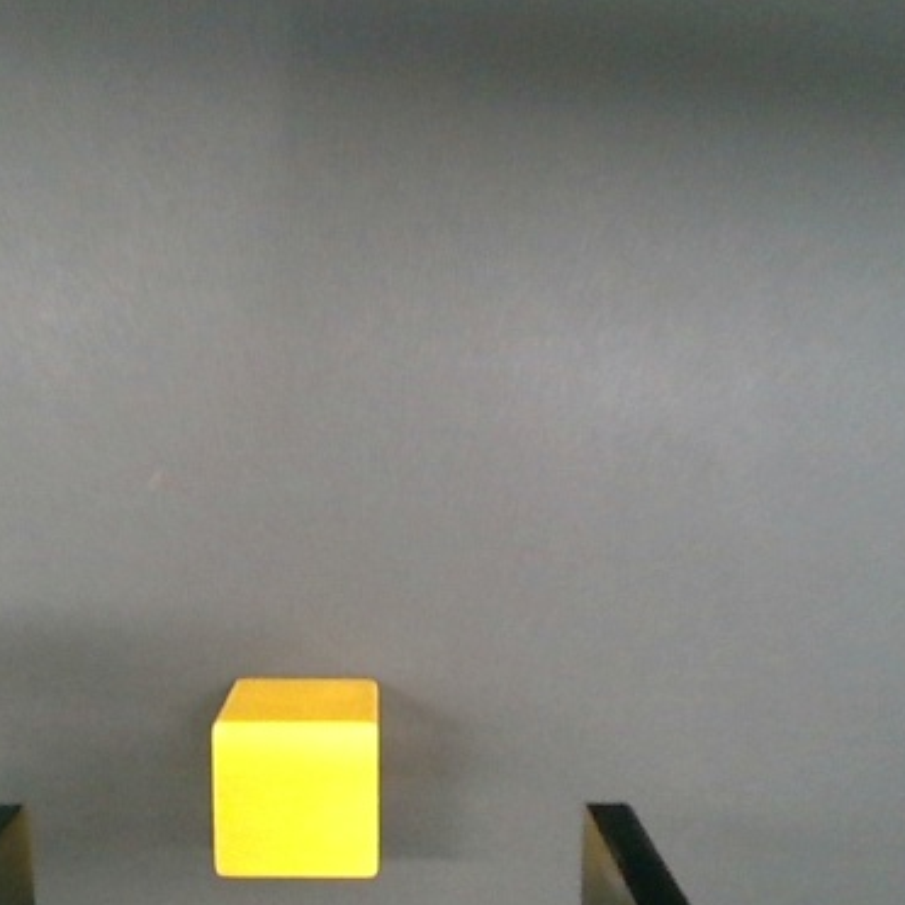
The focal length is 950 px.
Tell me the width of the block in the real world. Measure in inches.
About 2.0 inches
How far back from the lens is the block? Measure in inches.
About 11.2 inches
